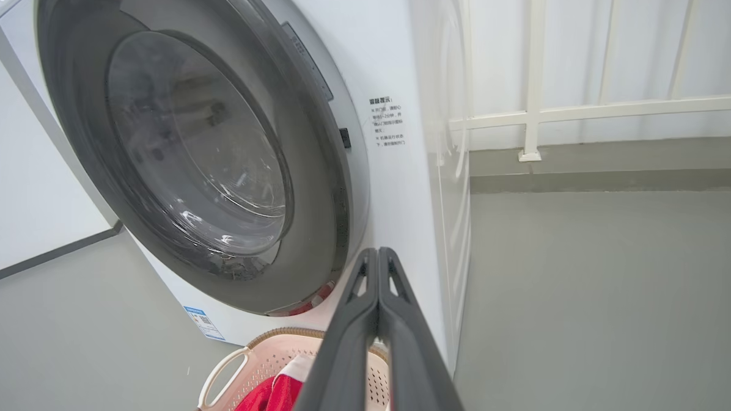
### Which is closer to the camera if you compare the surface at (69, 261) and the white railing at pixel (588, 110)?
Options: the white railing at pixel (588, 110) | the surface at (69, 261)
the white railing at pixel (588, 110)

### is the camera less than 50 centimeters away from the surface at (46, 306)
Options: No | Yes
No

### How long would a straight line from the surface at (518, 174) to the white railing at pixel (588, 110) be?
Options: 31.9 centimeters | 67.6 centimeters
31.9 centimeters

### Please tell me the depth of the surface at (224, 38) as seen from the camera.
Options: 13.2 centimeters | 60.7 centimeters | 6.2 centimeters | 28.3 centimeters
28.3 centimeters

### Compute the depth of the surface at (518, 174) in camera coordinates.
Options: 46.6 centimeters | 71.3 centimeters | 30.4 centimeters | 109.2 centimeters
109.2 centimeters

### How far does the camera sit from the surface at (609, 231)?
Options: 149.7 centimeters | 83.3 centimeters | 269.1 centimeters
83.3 centimeters

